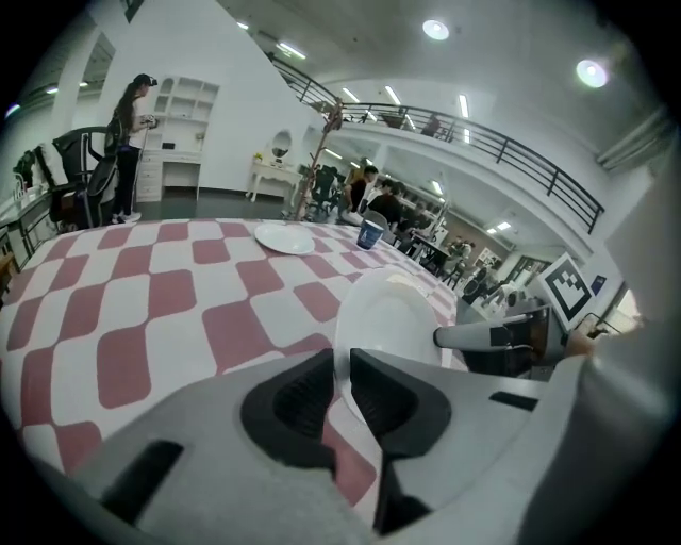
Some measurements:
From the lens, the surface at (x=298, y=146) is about 3.1 m away.
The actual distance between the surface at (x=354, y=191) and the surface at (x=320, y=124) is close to 4.3 m.
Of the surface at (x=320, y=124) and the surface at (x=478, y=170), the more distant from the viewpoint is the surface at (x=320, y=124).
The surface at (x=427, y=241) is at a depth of 2.1 m.
